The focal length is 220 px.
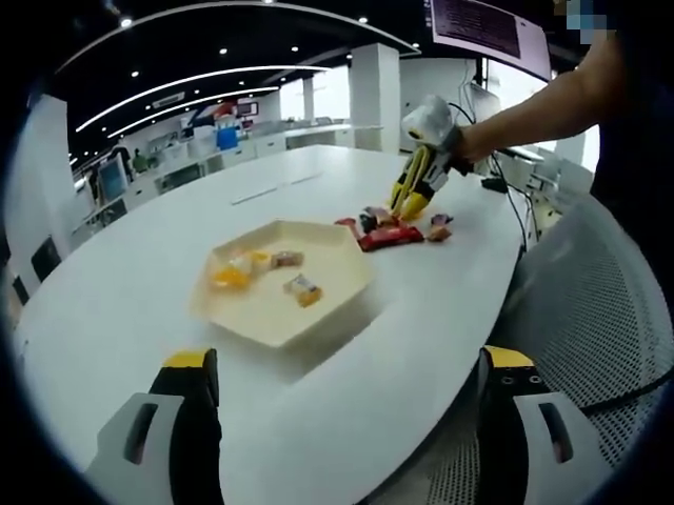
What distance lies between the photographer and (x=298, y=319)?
8.38 inches

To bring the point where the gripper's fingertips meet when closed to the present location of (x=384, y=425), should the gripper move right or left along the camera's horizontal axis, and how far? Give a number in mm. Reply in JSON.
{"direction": "right", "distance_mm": 32}

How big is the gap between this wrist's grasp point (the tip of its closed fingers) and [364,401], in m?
0.072

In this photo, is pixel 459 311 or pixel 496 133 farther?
pixel 496 133

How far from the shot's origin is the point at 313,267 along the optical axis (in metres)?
0.281

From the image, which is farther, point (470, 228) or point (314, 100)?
point (314, 100)

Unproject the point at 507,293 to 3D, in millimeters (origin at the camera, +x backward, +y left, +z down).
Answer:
(-232, -210, 49)

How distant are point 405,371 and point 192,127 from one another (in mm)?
7147

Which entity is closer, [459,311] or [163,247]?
[459,311]

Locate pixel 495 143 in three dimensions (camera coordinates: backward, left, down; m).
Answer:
(-0.286, -0.261, -0.195)

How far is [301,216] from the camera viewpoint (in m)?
0.421

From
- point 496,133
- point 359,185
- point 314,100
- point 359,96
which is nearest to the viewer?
point 496,133

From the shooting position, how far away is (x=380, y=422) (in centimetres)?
13.3

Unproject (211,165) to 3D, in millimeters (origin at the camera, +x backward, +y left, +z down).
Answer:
(-2223, 1665, -1111)

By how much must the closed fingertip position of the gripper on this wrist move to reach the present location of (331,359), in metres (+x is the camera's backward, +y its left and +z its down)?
(-0.058, 0.010, 0.042)

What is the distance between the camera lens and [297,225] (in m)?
0.326

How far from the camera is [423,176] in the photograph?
0.330m

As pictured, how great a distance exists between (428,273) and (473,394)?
0.164 metres

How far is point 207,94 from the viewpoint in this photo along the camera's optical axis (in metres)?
4.274

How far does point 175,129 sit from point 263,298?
7351 millimetres

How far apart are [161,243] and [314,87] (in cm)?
641.0

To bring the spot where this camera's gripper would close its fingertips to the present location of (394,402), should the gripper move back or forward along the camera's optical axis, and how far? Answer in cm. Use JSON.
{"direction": "forward", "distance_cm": 2.1}

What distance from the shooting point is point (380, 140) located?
3832mm

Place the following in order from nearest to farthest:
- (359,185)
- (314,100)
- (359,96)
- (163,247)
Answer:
(163,247), (359,185), (359,96), (314,100)

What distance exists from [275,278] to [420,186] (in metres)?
0.257

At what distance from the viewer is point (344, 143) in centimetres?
301.5
